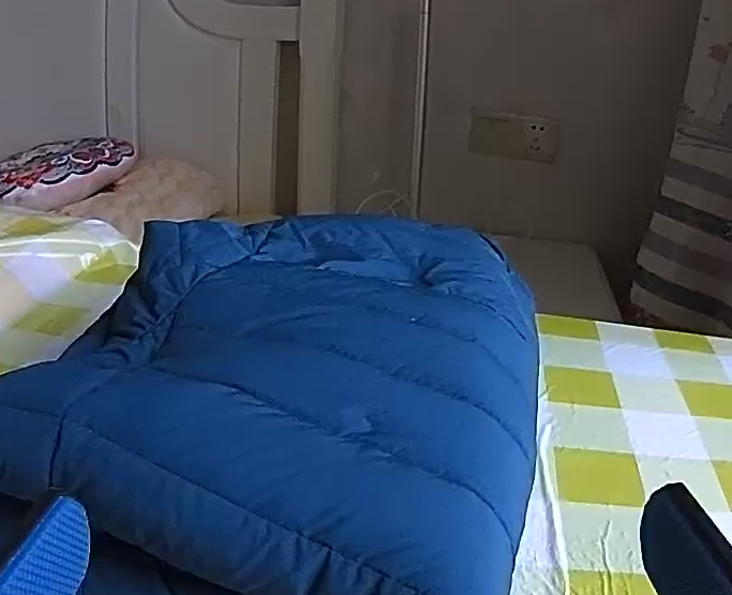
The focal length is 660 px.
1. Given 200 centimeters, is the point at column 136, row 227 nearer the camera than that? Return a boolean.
true
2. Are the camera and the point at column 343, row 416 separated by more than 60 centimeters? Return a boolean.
false
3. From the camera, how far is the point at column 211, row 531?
25.0 centimeters
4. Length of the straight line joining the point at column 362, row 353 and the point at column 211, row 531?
14.2 centimeters
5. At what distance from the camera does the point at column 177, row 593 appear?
27.0 centimeters
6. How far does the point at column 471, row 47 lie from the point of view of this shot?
121.3 centimeters
